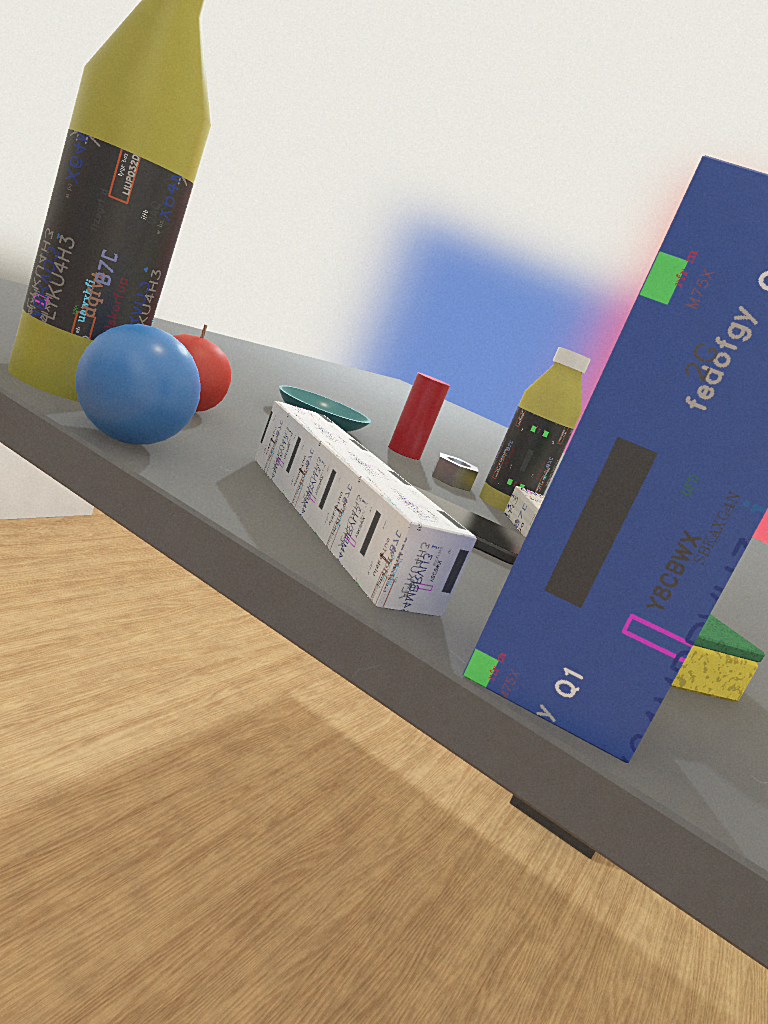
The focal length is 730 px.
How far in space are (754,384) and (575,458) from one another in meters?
0.06

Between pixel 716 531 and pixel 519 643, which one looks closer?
pixel 716 531

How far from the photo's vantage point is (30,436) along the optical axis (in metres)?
0.41

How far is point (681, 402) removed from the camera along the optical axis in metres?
0.26

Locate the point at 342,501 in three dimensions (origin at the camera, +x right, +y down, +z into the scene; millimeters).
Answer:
(-21, -5, 374)

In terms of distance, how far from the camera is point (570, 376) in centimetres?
63.5

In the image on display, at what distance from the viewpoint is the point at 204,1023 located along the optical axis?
1.11 m

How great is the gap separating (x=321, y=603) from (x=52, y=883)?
1209mm

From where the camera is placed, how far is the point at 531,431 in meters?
0.64

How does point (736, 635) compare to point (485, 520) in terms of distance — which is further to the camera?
point (485, 520)

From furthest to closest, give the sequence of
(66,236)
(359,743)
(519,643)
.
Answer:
(359,743)
(66,236)
(519,643)

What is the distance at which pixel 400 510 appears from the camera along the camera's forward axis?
1.078 feet

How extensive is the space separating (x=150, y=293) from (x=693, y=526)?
359 millimetres

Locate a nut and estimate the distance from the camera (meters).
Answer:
(455, 472), 0.669 meters

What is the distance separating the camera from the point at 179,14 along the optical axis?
41.9cm

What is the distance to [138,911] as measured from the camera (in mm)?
1247

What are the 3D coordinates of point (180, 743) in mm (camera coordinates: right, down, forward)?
(-473, 538, 1699)

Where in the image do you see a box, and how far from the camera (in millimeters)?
(648, 484), 262 millimeters

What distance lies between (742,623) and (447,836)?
1.35 meters
